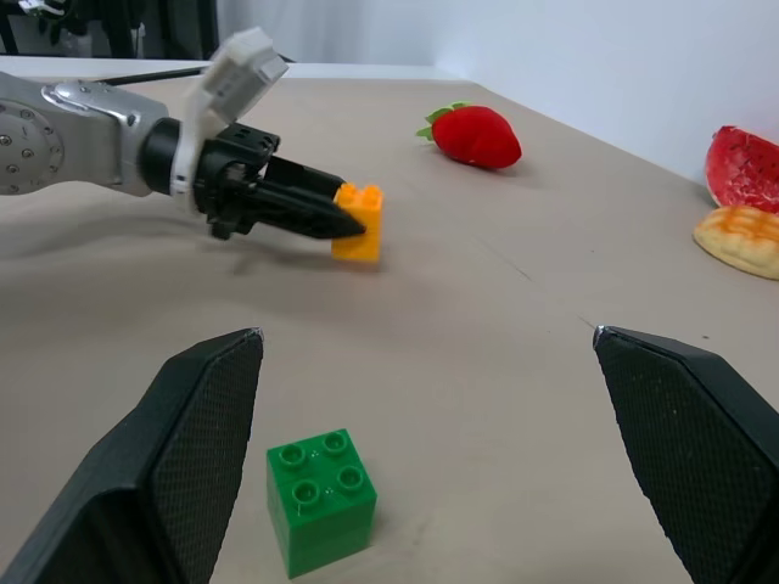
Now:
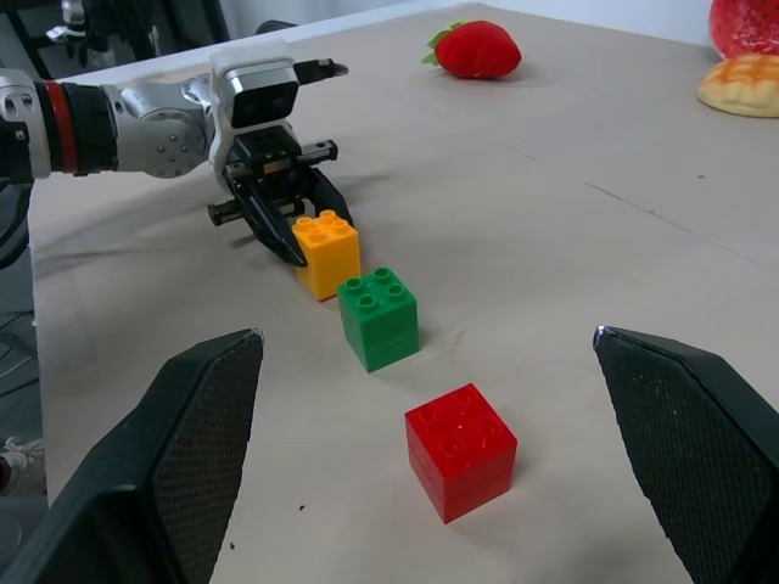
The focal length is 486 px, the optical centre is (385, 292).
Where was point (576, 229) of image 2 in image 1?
[573, 385]
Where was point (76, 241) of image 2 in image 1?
out of view
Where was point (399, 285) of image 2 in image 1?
[352, 470]
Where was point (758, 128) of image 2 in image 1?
[758, 289]
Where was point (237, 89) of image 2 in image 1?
moved
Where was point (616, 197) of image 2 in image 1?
hidden
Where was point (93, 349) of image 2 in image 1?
out of view
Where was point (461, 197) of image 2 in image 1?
[441, 312]
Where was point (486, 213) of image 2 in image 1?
[468, 340]
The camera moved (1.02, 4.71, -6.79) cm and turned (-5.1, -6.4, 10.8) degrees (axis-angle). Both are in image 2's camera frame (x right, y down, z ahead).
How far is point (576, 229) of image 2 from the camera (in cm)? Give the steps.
In image 1: (573, 385)
Lens distortion: small
Without the rotation = (573, 385) rotated by (5.1, 6.4, -10.8) degrees = (647, 301)
Parallax in y = 301 - 229 = 72 px
Pixels from centre = 301 - 292 = 9 px
Depth = (focal length × move down - pixels from centre × move ahead) / parallax = (486 × 4.71 - 9 × (-6.79)) / 72 = (2289.06 - (-61.11)) / 72 = 2350.17 / 72 = 32.6 cm
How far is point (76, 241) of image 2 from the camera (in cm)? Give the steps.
In image 1: out of view, so can't triangulate
Depth ≈ 36.4 cm
